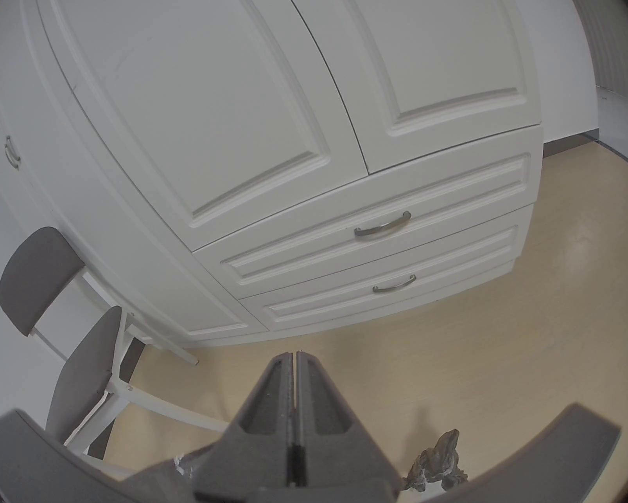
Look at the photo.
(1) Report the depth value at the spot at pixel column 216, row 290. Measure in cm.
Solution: Measured from the camera, the spot at pixel column 216, row 290 is 49.0 centimeters away.
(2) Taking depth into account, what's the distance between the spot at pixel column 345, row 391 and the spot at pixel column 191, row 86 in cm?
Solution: Straight-line distance, the spot at pixel column 345, row 391 to the spot at pixel column 191, row 86: 72.1 centimeters.
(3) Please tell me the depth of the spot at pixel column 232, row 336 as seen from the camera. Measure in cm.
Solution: The z-distance from the camera to the spot at pixel column 232, row 336 is 65.7 centimeters.
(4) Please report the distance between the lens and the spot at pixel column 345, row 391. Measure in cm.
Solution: The camera sees the spot at pixel column 345, row 391 at a depth of 47.8 centimeters.
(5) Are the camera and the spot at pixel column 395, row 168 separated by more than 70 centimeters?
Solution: no
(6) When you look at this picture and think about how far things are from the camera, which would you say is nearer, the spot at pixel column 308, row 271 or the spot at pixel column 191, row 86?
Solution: Between the spot at pixel column 308, row 271 and the spot at pixel column 191, row 86, the one more in the foreground is the spot at pixel column 191, row 86.
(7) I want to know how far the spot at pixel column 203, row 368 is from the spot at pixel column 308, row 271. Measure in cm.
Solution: The real-world distance between the spot at pixel column 203, row 368 and the spot at pixel column 308, row 271 is approximately 66.3 centimeters.
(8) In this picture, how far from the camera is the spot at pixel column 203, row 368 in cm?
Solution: The spot at pixel column 203, row 368 appears at a camera distance of 68.6 centimeters.
